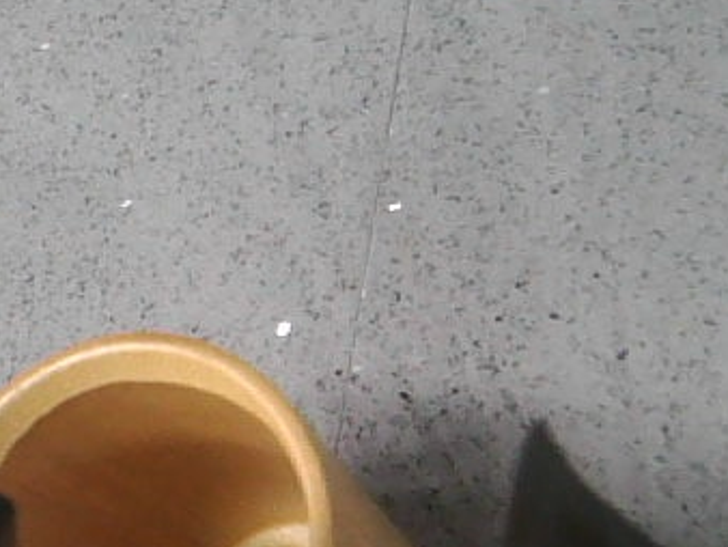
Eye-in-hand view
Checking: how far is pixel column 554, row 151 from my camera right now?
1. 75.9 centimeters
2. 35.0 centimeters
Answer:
2
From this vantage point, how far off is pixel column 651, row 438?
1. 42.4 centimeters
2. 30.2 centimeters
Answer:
2
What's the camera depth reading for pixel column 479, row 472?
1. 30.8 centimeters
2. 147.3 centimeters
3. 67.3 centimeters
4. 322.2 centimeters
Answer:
1
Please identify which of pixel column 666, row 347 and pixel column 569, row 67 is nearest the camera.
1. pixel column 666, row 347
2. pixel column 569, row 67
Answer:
1
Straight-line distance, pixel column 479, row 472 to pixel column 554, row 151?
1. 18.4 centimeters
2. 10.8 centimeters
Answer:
2
